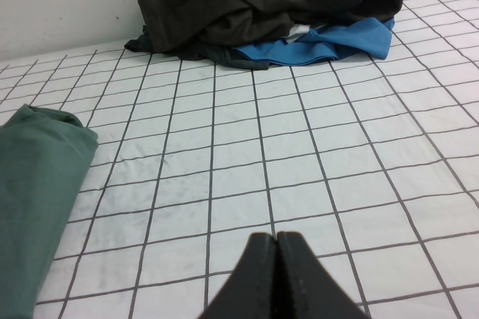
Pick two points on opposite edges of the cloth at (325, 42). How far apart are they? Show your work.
Real size ≈ 19.4 cm
Edge pixels: (237, 49), (391, 37)
Size in the image = sqrt((391 - 237)^2 + (49 - 37)^2) = 154 px
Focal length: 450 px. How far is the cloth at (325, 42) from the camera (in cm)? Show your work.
Distance = focal length * real size / size in the image = 450 * 19.4 / 154 = 56.7 cm
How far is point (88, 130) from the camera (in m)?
0.45
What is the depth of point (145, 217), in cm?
36.9
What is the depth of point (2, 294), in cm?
28.0
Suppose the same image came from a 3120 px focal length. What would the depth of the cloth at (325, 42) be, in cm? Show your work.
Distance = focal length * real size / size in the image = 3120 * 19.4 / 154 = 393.0 cm
